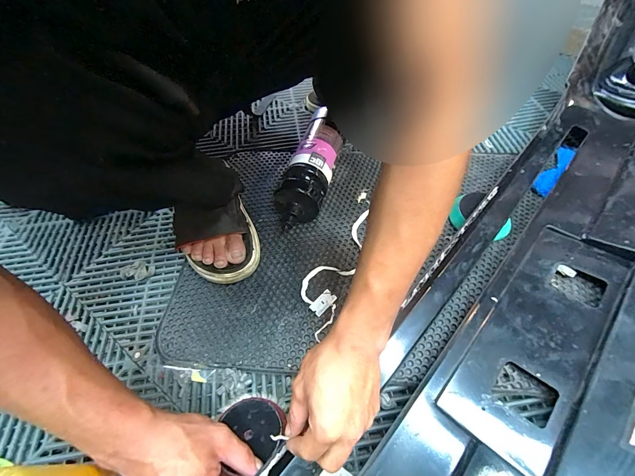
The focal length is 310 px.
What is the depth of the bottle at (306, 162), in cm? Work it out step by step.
Edges: (332, 122), (283, 229)
Actual size: about 21.5 cm
Size in pixels = sqrt((332 - 283)^2 + (229 - 122)^2) = 118 px
Depth = focal length * actual size / size in pixels = 310 * 21.5 / 118 = 56.5 cm
